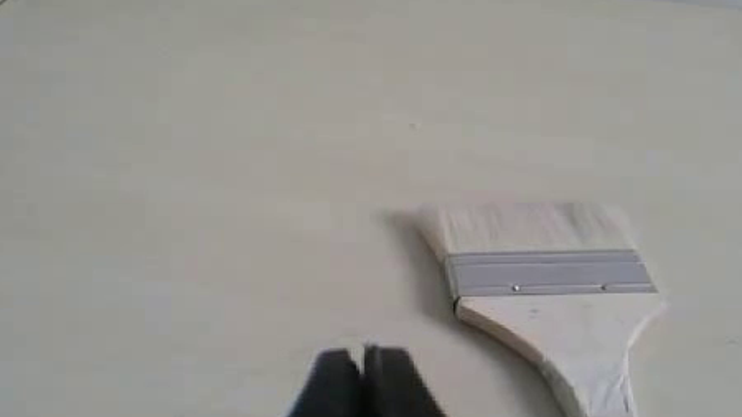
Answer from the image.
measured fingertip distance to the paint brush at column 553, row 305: 271 millimeters
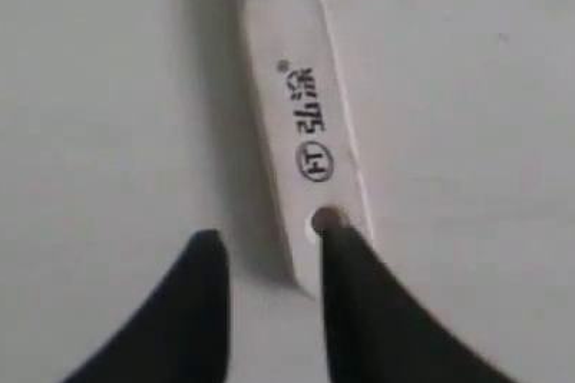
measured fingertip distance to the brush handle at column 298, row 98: 79 millimeters
